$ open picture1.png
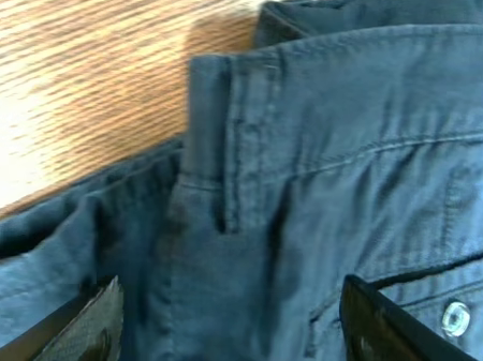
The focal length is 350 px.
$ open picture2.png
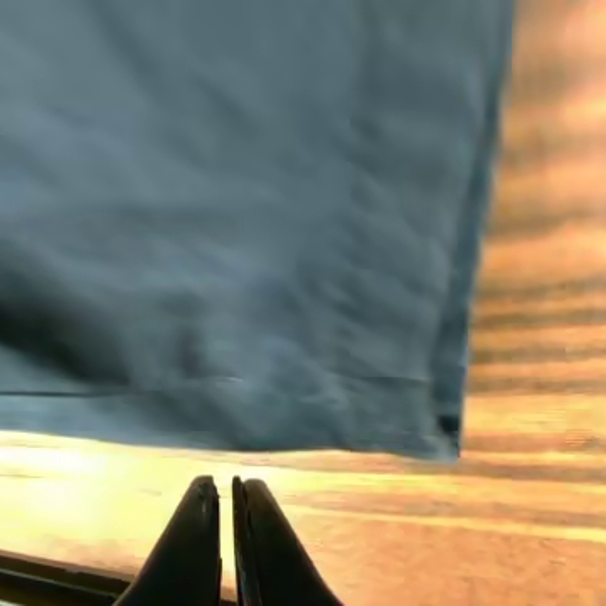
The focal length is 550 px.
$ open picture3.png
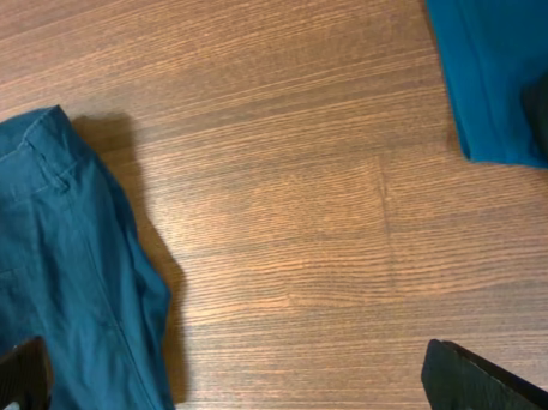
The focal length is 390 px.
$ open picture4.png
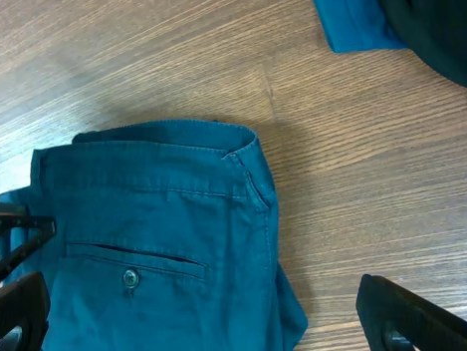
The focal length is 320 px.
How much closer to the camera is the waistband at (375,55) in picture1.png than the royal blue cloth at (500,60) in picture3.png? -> 151 millimeters.
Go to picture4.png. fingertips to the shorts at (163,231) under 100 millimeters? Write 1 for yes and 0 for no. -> 0
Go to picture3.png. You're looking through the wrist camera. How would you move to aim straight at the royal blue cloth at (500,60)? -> Right by 168 millimeters; up by 58 millimeters.
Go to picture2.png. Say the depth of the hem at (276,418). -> ~110 millimeters.
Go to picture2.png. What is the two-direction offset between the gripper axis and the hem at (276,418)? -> Right by 8 millimeters; up by 4 millimeters.
